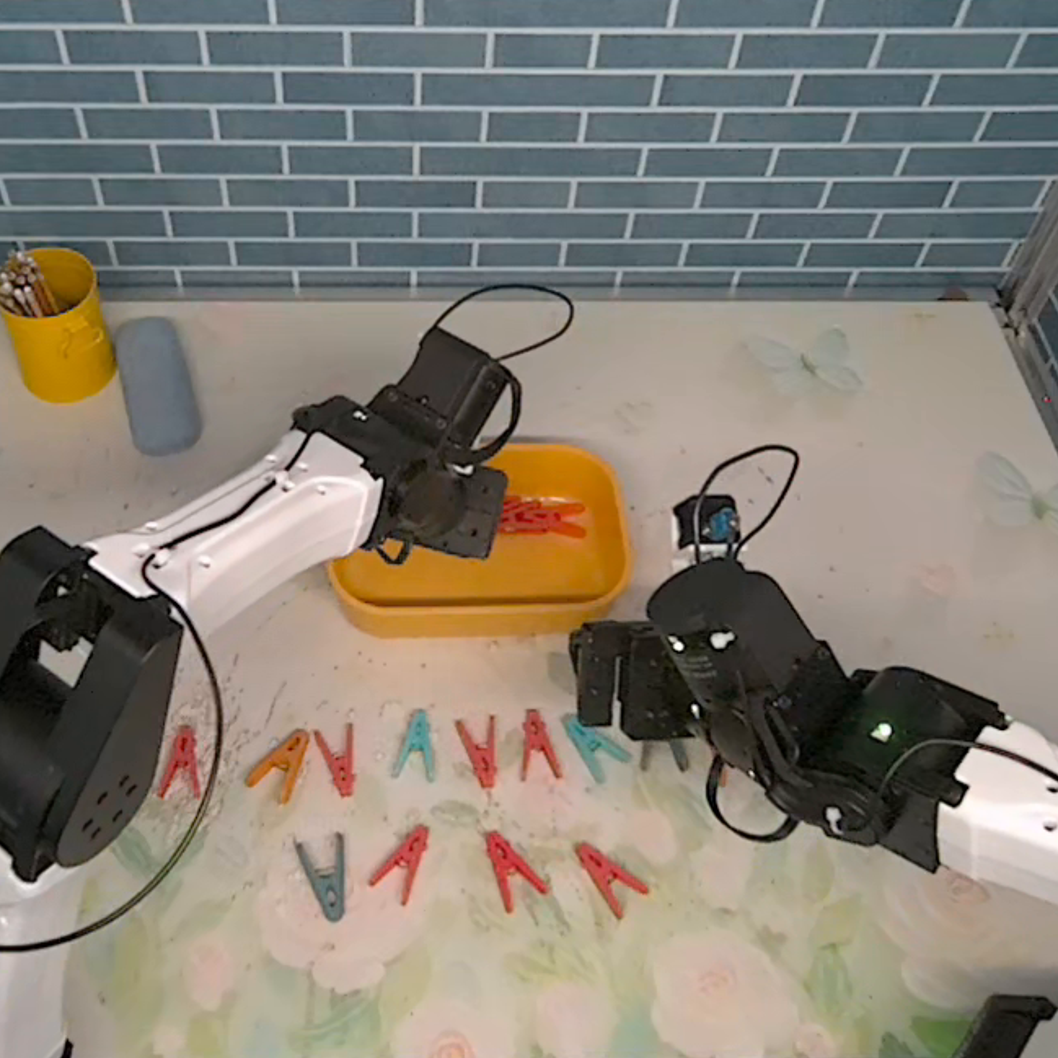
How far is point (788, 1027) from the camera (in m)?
0.806
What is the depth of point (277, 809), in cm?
89.5
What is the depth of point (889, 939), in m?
0.840
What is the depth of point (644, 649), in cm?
71.7
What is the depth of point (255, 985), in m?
0.819
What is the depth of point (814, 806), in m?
0.577
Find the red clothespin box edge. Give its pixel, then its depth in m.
(603, 874), 0.859 m
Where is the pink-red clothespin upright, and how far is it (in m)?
(535, 737), 0.917 m
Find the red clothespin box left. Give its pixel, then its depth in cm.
(409, 850), 86.6 cm
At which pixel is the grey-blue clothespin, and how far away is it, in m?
(328, 884), 0.849 m
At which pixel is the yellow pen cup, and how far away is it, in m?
(66, 354), 1.081 m
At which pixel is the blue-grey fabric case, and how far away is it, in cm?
(155, 382), 112.9 cm
